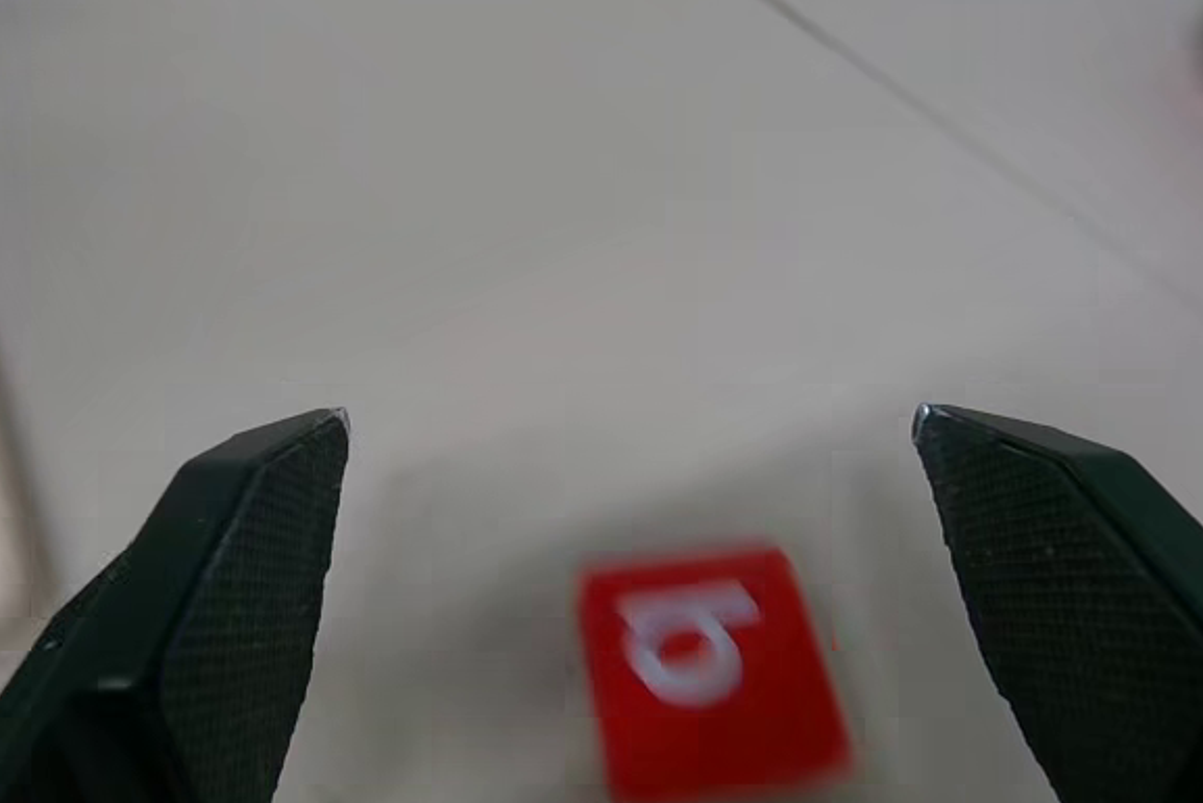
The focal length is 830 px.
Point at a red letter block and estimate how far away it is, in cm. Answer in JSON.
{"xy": [716, 703], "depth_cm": 10.1}
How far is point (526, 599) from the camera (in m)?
0.11
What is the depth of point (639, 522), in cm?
12.0
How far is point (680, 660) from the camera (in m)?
0.10
